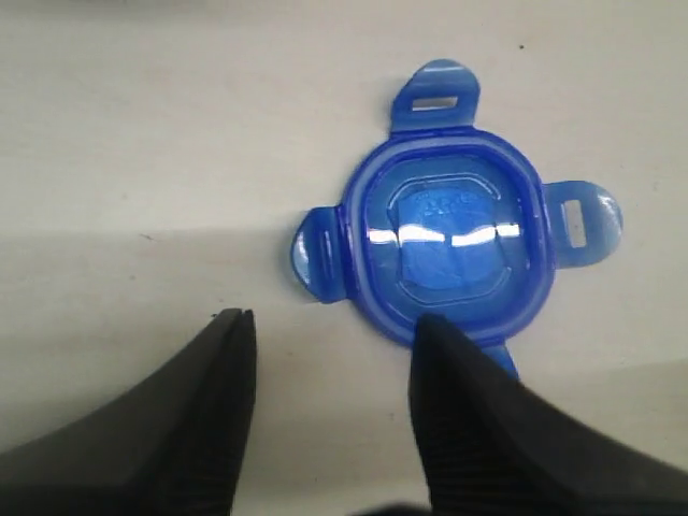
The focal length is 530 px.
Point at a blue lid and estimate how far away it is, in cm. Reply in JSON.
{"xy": [450, 259], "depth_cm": 20.6}
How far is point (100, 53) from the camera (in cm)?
18.5
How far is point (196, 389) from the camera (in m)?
0.084
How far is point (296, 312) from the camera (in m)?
0.193
